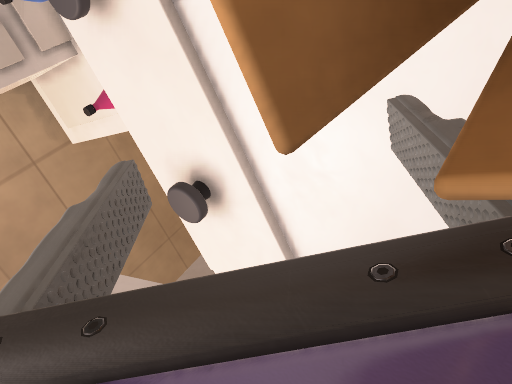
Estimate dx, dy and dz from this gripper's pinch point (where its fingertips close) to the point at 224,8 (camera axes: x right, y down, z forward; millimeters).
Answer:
(-6, -4, -138)

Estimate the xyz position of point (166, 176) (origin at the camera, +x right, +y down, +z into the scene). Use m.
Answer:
(-0.113, -0.020, 0.531)

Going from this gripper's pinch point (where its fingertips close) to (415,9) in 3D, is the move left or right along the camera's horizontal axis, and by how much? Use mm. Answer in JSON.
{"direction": "right", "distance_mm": 24}

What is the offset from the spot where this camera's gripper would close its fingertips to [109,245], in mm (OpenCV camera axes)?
(-54, 35, -37)

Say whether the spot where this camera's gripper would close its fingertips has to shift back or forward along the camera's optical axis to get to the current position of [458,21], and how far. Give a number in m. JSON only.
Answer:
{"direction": "forward", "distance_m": 0.075}

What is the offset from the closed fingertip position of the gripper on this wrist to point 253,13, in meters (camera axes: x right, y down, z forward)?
(-0.003, -0.004, -0.136)

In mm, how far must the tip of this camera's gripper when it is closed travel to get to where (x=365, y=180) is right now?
211

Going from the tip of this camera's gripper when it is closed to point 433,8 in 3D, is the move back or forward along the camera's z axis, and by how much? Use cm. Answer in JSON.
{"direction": "back", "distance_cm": 11.3}

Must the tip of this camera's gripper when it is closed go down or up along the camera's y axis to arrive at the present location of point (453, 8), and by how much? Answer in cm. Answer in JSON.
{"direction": "up", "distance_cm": 1.7}

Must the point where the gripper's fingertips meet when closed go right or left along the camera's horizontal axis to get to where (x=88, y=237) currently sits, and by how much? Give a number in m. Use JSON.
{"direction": "left", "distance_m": 0.057}

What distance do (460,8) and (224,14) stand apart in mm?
54

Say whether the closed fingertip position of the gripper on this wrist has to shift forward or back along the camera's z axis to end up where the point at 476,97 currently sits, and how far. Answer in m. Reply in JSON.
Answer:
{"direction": "forward", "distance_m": 0.094}

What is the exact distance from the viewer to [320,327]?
2.39 inches

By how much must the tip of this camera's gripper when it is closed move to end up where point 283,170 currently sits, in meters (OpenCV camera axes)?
(0.025, -0.005, 0.240)

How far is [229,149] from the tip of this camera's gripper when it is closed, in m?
0.249

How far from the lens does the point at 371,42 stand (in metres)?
0.063

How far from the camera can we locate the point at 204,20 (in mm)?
371

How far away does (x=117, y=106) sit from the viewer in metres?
0.502
